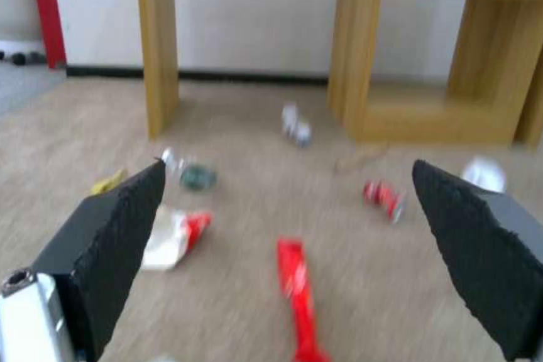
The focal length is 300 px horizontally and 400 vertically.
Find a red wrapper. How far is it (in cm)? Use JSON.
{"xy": [295, 285], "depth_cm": 48.3}
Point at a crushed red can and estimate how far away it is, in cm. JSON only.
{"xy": [379, 194], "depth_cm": 72.1}
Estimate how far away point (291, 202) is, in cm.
72.8
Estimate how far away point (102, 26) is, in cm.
139.9
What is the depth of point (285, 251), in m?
0.549
